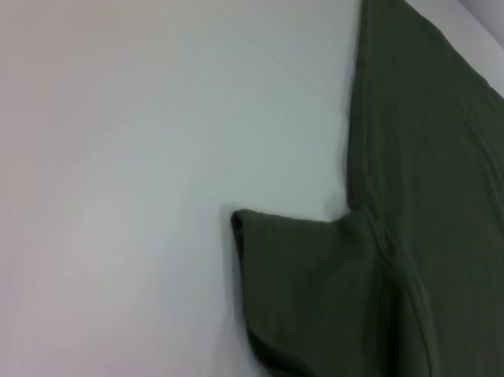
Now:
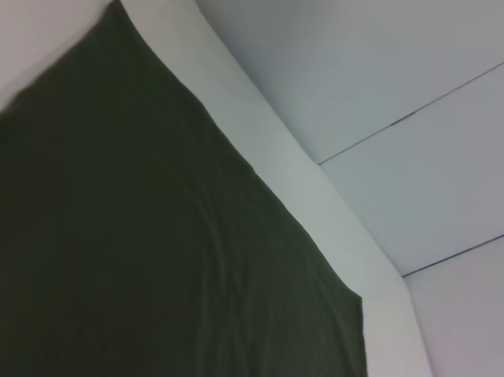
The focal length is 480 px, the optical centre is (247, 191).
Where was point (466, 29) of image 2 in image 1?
out of view
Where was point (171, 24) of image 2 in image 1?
out of view
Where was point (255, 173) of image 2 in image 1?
[489, 85]
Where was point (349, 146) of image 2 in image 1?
out of view
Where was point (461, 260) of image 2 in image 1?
out of view
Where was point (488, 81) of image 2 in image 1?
out of view
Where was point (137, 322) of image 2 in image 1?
[468, 208]
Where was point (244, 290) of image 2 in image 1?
out of view
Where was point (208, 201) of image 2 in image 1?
[470, 115]
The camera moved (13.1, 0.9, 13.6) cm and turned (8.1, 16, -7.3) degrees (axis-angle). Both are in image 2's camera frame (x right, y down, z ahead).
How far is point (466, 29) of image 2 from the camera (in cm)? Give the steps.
Match in image 1: out of view, so can't triangulate
Depth by eye: about 71.2 cm
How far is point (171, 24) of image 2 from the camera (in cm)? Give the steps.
Match in image 1: out of view, so can't triangulate
Depth by eye: about 60.0 cm
